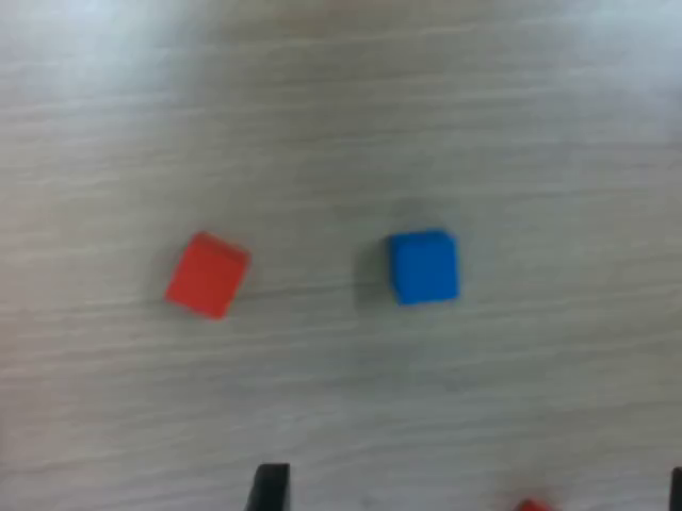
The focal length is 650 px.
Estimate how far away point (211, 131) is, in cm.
27.5
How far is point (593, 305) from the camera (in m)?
0.30
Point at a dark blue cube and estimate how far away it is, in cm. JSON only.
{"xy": [422, 256], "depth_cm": 26.8}
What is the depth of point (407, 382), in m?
0.31
